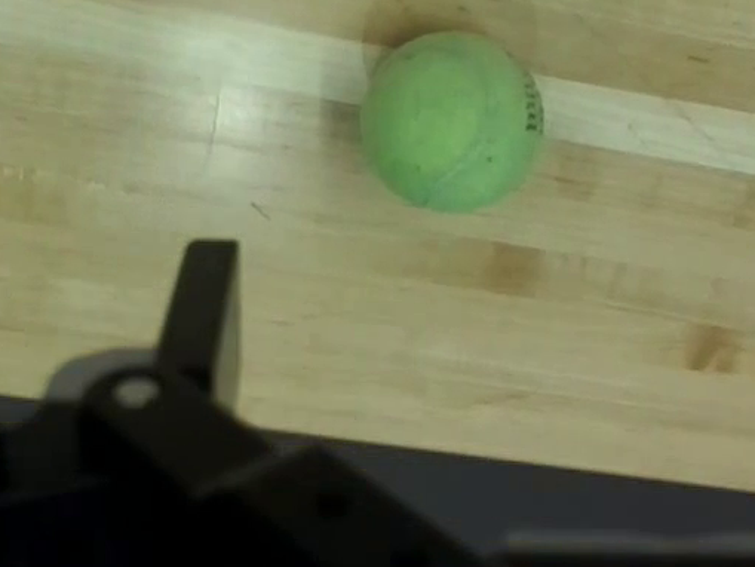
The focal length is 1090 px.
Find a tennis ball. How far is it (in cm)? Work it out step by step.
Position in the image: (451, 107)
Edge pixels: (361, 122), (542, 122)
Apparent size = 542 - 361 = 181 px
Actual size ≈ 6.2 cm
Distance from the camera = focal length * actual size / apparent size = 1090 * 6.2 / 181 = 37.3 cm
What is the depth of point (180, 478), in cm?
9.8
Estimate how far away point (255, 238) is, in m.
0.451
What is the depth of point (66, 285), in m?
0.457
